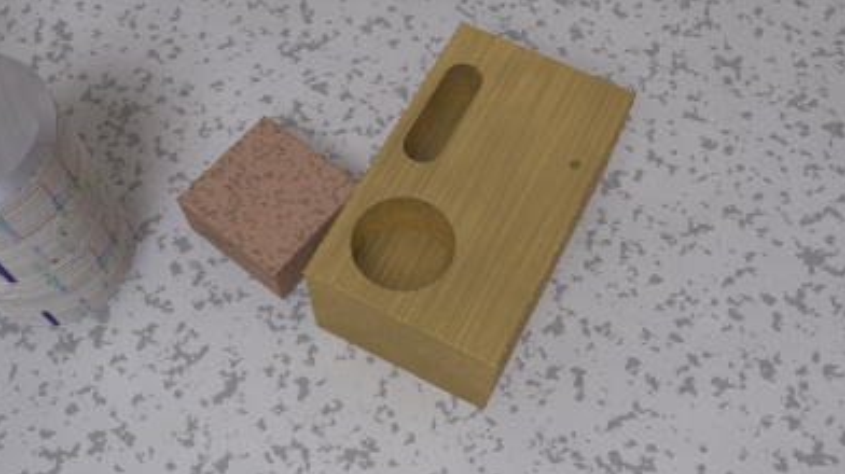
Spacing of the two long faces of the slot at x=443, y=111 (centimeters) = 1.7
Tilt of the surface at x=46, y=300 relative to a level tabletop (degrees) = 90
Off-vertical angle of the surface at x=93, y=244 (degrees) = 0
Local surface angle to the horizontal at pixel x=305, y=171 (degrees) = 0
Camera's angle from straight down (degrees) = 27
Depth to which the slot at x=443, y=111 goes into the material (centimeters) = 2.9
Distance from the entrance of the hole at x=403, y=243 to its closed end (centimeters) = 2.8
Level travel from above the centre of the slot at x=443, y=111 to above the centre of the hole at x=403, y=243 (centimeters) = 6.6
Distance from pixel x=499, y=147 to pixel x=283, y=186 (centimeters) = 10.0
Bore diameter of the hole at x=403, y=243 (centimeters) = 4.3
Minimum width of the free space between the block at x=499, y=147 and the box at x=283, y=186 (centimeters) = 0.9
